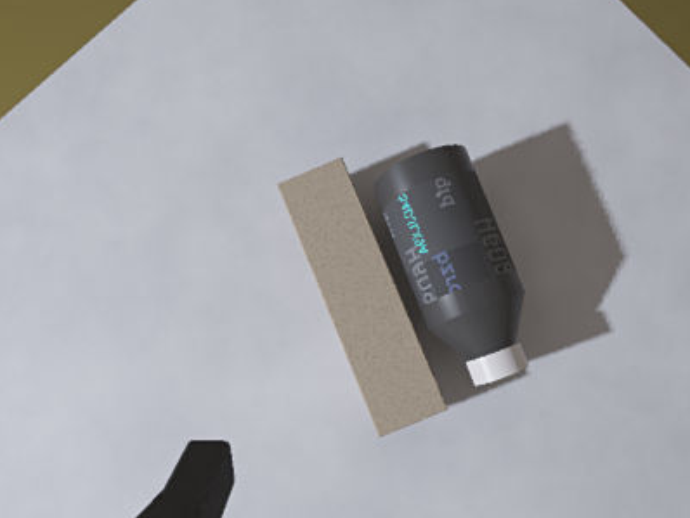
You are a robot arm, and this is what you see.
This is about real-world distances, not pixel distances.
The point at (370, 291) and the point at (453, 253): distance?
About 50 mm.

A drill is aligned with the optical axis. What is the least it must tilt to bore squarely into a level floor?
About 12°.

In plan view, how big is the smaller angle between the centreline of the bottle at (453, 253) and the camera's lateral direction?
About 70°.

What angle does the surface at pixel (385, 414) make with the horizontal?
About 0°.

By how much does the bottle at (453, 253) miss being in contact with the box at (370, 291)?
About 7 mm.

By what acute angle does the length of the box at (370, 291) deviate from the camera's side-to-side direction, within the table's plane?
About 68°.

